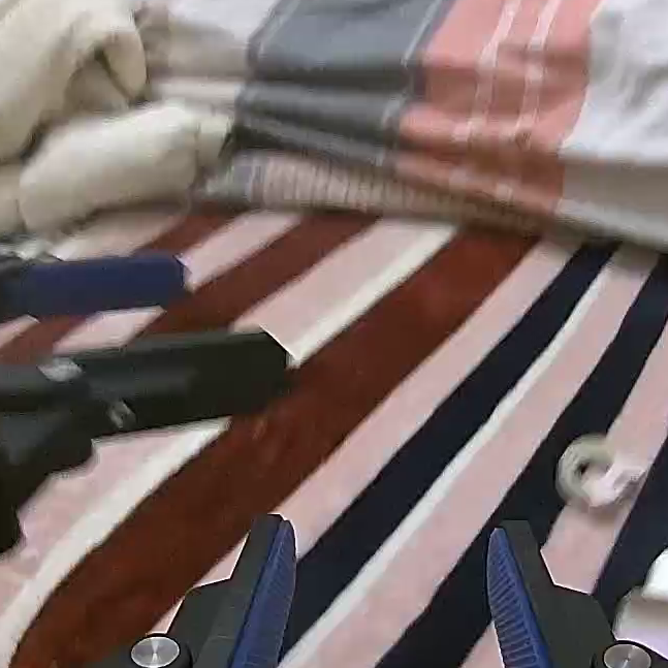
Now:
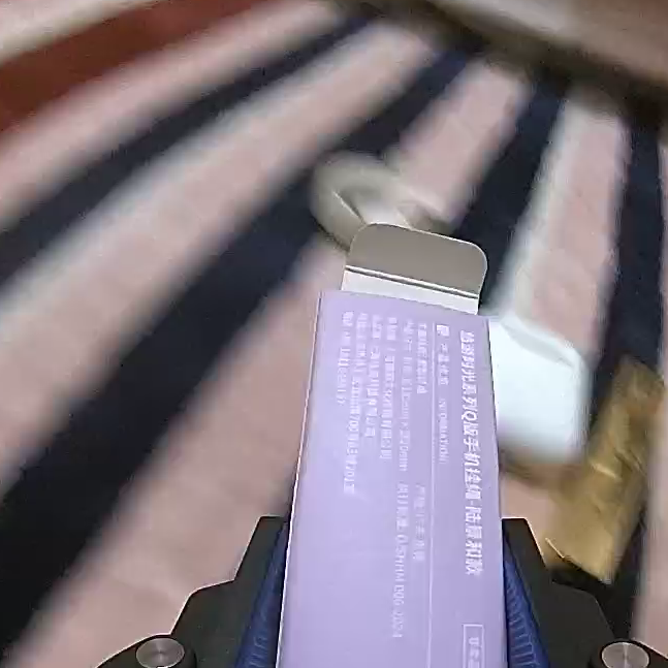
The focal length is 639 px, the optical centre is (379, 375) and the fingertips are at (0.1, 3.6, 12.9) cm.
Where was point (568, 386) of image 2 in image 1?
out of view
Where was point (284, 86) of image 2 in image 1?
[533, 362]
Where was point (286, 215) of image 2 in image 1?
[542, 488]
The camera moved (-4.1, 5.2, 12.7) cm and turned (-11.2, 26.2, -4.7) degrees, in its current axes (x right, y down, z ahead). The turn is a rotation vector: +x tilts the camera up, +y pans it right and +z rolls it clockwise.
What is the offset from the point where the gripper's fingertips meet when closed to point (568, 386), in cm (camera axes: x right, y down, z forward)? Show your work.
In image 1: out of view, so can't triangulate
Depth ≈ 19.0 cm
Right of the camera ≈ 5.8 cm
Down from the camera ≈ 0.3 cm
From the fingertips = (right, down, depth) − fingertips = (5.8, 0.3, 19.0) − (0.1, 3.6, 12.9) = (5.7, -3.3, 6.1) cm
Is that point where the fingertips would close? no
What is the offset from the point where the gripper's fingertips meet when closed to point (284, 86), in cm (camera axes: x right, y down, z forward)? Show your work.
In image 1: (533, 362)
Lens distortion: too large to triangulate
Depth ≈ 29.2 cm
Right of the camera ≈ -4.7 cm
Down from the camera ≈ -14.4 cm
From the fingertips = (right, down, depth) − fingertips = (-4.7, -14.4, 29.2) − (0.1, 3.6, 12.9) = (-4.8, -18.0, 16.3) cm
Is that point where the fingertips would close? no
